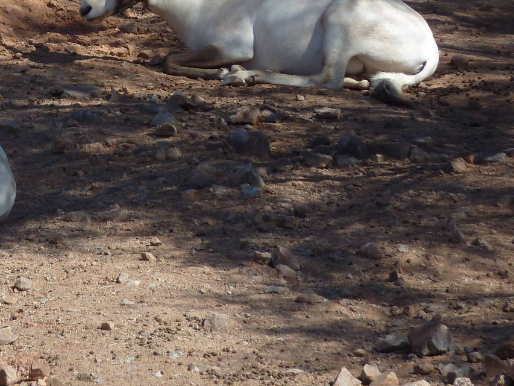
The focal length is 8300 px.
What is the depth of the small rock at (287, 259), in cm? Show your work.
Endpoints: (271, 263), (299, 263)
Real size ≈ 9.7 cm
Size in pixels = 299 − 271 = 28 px
Depth = focal length × real size / size in pixels = 8300 × 9.7 / 28 = 2875.4 cm
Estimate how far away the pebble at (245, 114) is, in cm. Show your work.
Endpoints: (230, 116), (261, 117)
Real size ≈ 11.6 cm
Size in pixels = √((261 − 230)² + (117 − 116)²) = 31 px
Depth = focal length × real size / size in pixels = 8300 × 11.6 / 31 = 3105.8 cm
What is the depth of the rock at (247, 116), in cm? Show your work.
Endpoints: (230, 115), (261, 116)
Real size ≈ 11.6 cm
Size in pixels = √((261 − 230)² + (116 − 115)²) = 31 px
Depth = focal length × real size / size in pixels = 8300 × 11.6 / 31 = 3105.8 cm
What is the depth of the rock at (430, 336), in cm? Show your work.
Endpoints: (407, 338), (451, 338)
Real size ≈ 13.7 cm
Size in pixels = 451 − 407 = 44 px
Depth = focal length × real size / size in pixels = 8300 × 13.7 / 44 = 2584.3 cm
